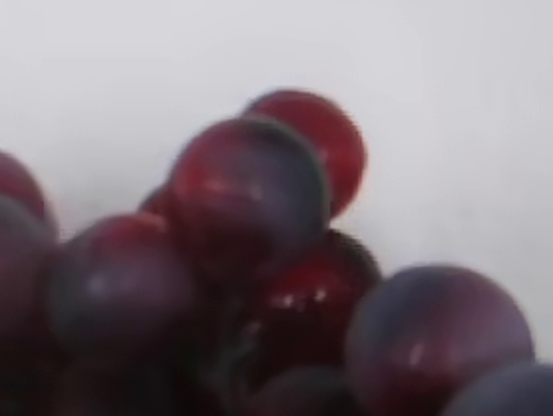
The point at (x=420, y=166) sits 17 centimetres from the camera.
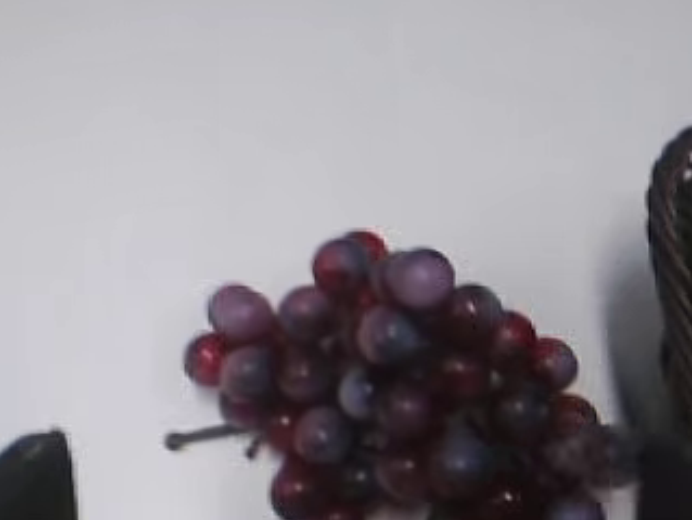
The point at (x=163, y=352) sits 37 centimetres from the camera.
